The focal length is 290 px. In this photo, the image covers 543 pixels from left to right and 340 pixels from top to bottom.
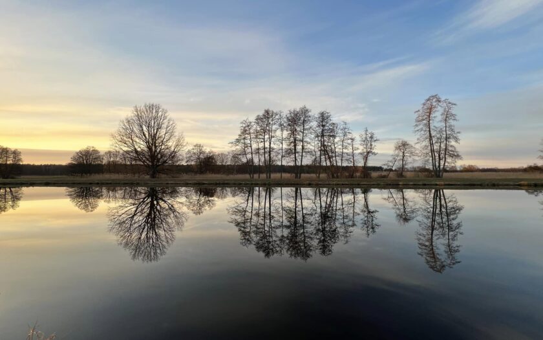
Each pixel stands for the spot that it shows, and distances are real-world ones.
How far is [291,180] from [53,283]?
3804 centimetres

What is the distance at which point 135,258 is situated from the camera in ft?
28.4

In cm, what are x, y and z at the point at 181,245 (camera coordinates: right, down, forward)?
(-315, 264, 1005)

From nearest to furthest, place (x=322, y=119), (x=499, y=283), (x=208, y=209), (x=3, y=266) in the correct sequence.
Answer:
(x=499, y=283)
(x=3, y=266)
(x=208, y=209)
(x=322, y=119)

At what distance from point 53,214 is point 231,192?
54.2 ft

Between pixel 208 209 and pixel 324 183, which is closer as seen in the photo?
pixel 208 209

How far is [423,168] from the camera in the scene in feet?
183

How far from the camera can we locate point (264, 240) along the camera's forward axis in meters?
10.6

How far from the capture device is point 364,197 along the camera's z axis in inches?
972

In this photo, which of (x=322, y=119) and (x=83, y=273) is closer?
(x=83, y=273)

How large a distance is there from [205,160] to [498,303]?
76.0 metres

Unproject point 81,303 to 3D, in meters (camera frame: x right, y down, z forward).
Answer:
(-3.79, 2.66, 5.70)

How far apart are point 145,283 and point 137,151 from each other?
157ft

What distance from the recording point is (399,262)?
25.9 ft

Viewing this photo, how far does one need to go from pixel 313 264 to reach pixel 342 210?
10146 millimetres

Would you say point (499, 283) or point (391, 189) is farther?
point (391, 189)

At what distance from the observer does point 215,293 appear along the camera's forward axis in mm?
6008

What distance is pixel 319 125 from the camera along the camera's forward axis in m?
52.4

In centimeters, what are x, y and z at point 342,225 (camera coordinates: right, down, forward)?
(327, 255, 1307)

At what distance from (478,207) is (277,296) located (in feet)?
58.5

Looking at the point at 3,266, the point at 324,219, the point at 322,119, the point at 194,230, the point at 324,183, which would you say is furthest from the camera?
the point at 322,119

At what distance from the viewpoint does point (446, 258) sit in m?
8.23

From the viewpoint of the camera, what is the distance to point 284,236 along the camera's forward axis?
11094 mm
